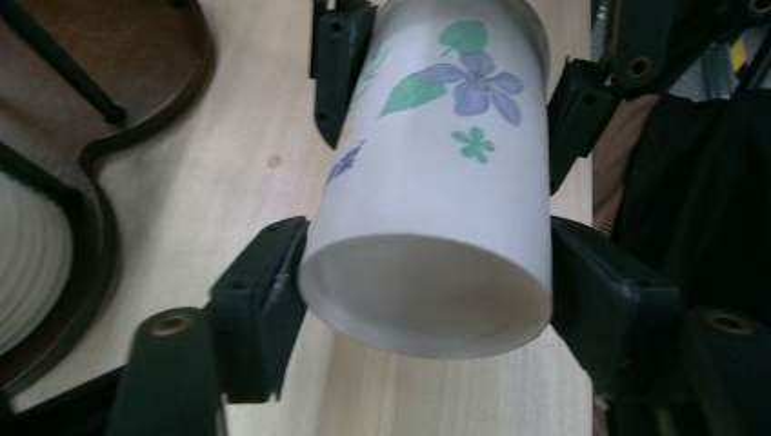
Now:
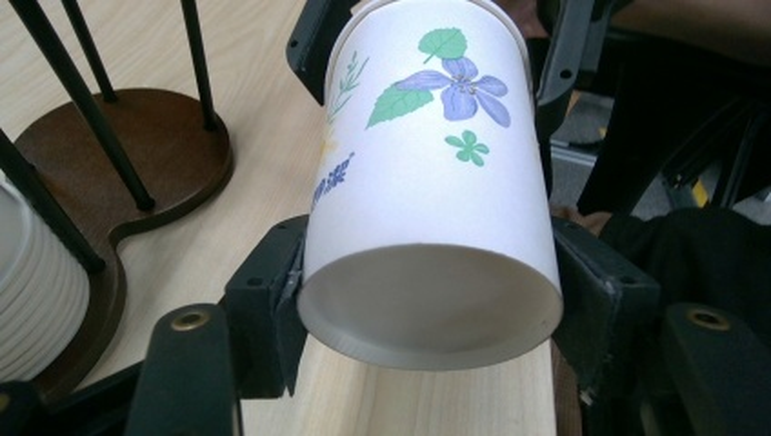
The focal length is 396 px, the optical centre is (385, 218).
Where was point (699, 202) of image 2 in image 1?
[735, 63]
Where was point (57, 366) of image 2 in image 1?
[55, 316]
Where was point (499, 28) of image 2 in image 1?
moved
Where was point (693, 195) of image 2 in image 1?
[731, 55]
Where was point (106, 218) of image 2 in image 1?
[70, 136]
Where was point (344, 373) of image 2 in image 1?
hidden
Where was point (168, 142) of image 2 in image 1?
[126, 26]
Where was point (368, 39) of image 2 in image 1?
moved
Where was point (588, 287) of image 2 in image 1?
on the gripper
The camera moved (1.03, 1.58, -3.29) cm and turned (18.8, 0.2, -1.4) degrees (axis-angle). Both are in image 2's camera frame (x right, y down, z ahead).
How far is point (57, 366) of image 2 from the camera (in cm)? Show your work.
In image 1: (55, 316)
Lens distortion: small
With the camera's turn undone = (55, 316) rotated by (-18.8, -0.2, 1.4) degrees = (-1, 463)
Disparity in y = 463 - 366 = 97 px
Pixels from centre = 463 - 218 = 245 px
Depth = (focal length * move down - pixels from centre * move ahead) / disparity = (396 * 1.58 - 245 * (-3.29)) / 97 = (625.68 - (-806.05)) / 97 = 1431.73 / 97 = 14.8 cm
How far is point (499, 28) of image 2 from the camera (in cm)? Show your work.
In image 1: it moved, so can't triangulate
Depth ~ 9.8 cm
